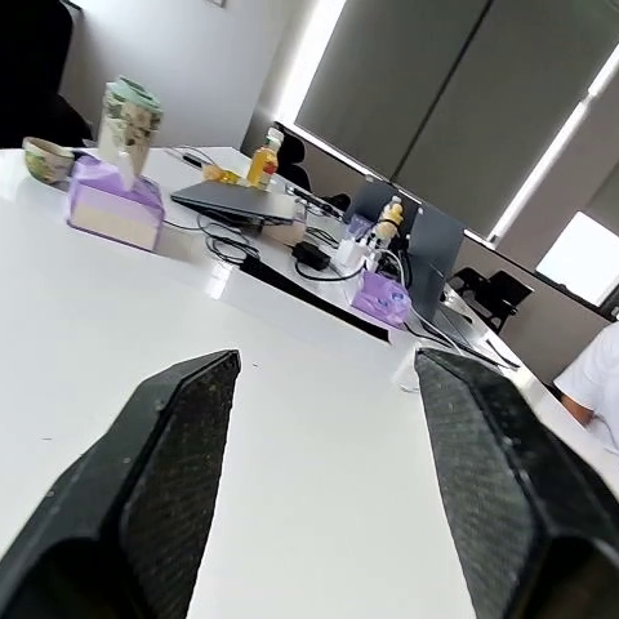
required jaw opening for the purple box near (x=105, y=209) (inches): 2.8
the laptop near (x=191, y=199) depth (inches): 29.9
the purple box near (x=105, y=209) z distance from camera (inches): 18.5
